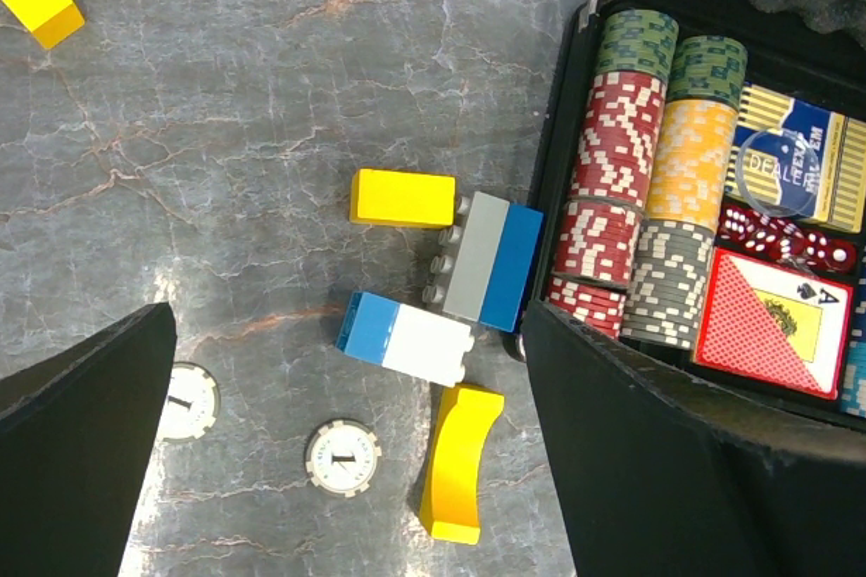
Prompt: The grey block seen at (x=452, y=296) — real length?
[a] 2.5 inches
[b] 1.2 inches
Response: [a] 2.5 inches

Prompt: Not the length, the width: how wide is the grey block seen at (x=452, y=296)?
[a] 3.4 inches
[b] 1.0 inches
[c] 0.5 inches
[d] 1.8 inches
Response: [b] 1.0 inches

